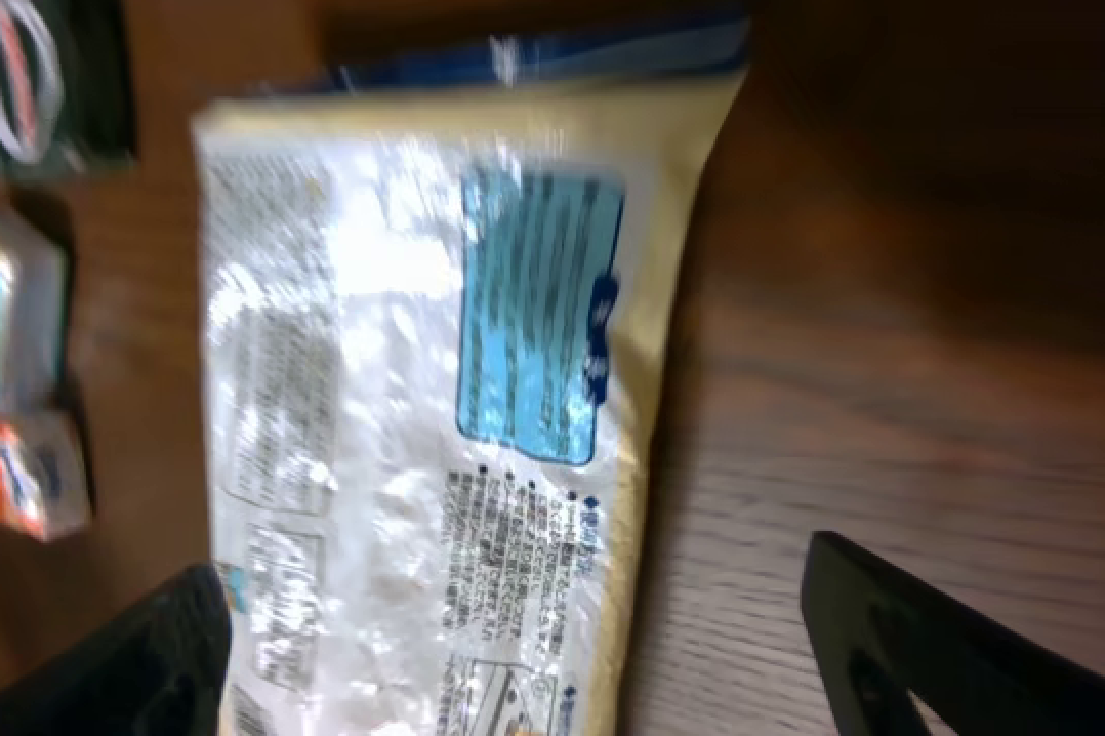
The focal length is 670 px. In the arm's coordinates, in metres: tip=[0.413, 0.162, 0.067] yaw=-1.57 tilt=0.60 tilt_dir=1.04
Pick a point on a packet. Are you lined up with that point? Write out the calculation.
Packet: at (445, 226)
Where the gripper would land if lowered vertically: (615, 509)
Gap right in the image ≈ -0.034 m
Gap up in the image ≈ 0.057 m
Image right, in the arm's axes = (cos(yaw), sin(yaw)) = (cos(-1.57), sin(-1.57)) = (0.001, -1.000)
Image up, in the arm's axes = (-sin(yaw), cos(yaw)) = (1.000, 0.001)
Move = gap right * image right + gap up * image up = -0.034 * (0.001, -1.000) + 0.057 * (1.000, 0.001) = (0.057, 0.034) m
Goal = tip + move = (0.413, 0.162) + (0.057, 0.034) = (0.470, 0.196) m
Distance to move = sqrt(0.057^2 + 0.034^2) = 0.066 m
Lined up (within 0.02 m)? 0.066 >= 0.02, so no
